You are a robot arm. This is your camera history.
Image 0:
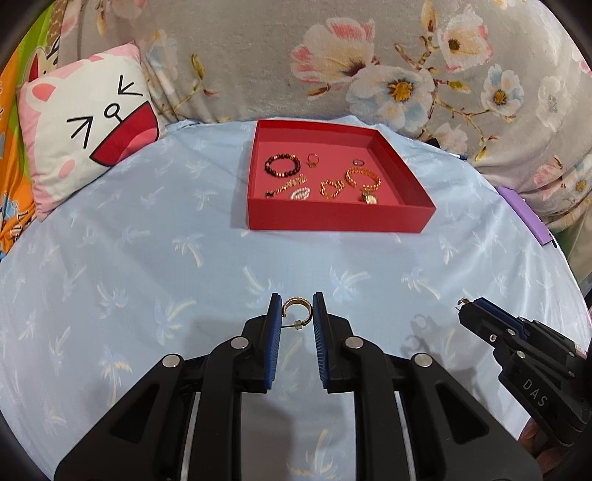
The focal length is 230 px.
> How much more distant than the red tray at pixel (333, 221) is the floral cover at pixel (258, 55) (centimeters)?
10.7
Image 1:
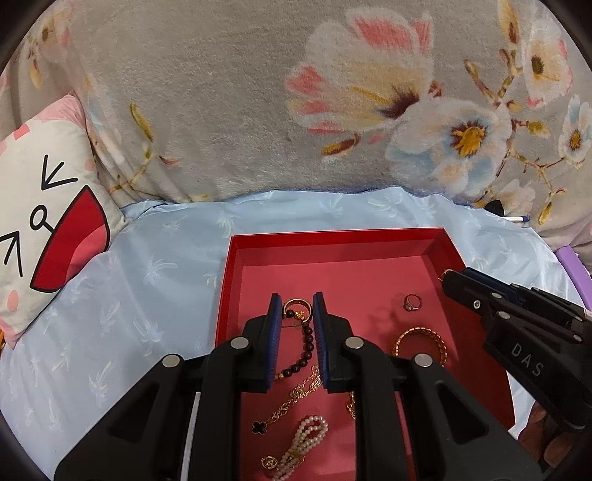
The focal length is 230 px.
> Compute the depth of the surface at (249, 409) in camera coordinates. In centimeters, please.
14.9
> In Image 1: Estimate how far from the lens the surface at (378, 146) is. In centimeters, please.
28.1
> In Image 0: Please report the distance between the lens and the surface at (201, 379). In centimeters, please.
6.5
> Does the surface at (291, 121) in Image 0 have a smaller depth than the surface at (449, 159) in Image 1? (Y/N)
N
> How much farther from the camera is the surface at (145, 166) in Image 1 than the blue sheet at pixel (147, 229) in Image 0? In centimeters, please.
6.3
